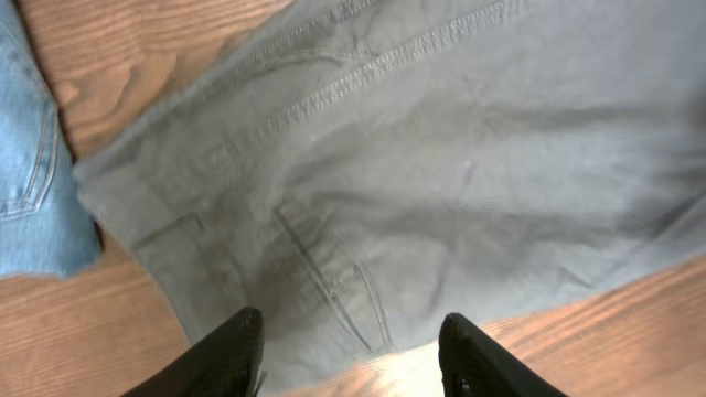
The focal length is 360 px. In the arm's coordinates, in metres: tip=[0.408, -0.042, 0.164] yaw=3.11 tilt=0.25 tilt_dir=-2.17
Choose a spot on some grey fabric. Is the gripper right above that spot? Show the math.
Grey fabric: pixel (430, 159)
Spot straight below the gripper: (320, 188)
Offset right in the image ≈ 0.080 m
Offset up in the image ≈ 0.021 m
Image right, in the arm's axes = (cos(yaw), sin(yaw)) = (cos(3.11), sin(3.11)) = (-1.000, 0.032)
Image up, in the arm's axes = (-sin(yaw), cos(yaw)) = (-0.032, -1.000)
Move = offset right · image right + offset up · image up = 0.080 · (-1.000, 0.032) + 0.021 · (-0.032, -1.000) = (-0.081, -0.018) m
Target = tip + move = (0.408, -0.042) + (-0.081, -0.018) = (0.327, -0.060) m
Distance to move = √((-0.081)² + (-0.018)²) = 0.083 m
Lined up (within 0.02 m)? 0.083 ≥ 0.02, so no
